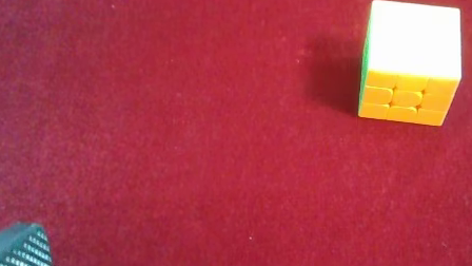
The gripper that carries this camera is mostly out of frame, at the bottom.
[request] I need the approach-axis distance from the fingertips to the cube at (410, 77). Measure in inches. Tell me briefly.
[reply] 10.2 in or so.
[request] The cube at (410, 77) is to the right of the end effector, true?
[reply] Yes.
